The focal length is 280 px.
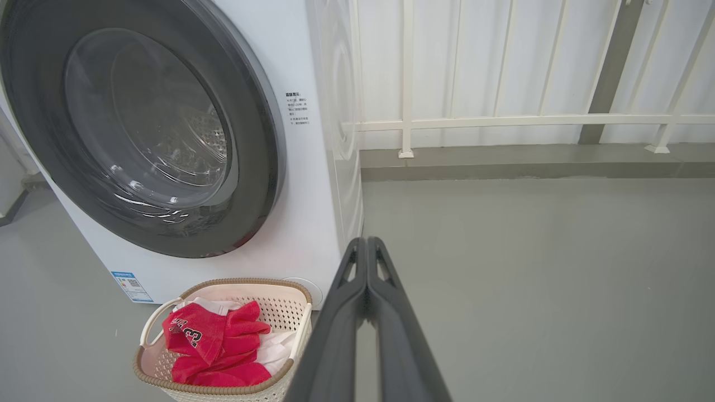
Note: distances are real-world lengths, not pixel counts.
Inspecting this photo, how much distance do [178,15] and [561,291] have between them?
883mm

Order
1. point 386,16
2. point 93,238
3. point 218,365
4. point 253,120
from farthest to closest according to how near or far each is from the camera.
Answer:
point 386,16 → point 93,238 → point 218,365 → point 253,120

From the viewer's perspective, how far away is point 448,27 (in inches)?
42.00

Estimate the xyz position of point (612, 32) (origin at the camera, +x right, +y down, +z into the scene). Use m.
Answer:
(1.034, -0.671, 1.014)

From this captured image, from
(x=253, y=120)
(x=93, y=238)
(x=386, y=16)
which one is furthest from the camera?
(x=386, y=16)

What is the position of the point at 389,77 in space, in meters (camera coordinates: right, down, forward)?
(0.157, -0.525, 1.162)

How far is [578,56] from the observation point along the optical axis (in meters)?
1.097

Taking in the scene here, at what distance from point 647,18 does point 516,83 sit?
51.9 cm

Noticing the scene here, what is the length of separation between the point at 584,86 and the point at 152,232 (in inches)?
64.32

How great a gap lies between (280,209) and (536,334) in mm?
564

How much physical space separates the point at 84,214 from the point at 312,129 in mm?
541

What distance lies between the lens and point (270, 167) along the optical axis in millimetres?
410

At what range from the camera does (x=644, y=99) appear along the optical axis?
1.095 m

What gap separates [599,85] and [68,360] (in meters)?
1.989

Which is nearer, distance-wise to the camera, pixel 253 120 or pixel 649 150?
pixel 253 120

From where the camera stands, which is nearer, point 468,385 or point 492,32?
point 468,385

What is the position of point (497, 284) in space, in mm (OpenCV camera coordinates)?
(354, 206, 661)

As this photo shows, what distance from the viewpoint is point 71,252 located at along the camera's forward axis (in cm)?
97.5

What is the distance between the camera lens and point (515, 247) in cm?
77.8

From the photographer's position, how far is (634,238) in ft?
2.460

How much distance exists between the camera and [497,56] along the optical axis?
1.105 meters

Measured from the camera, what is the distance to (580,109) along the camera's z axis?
1.192m
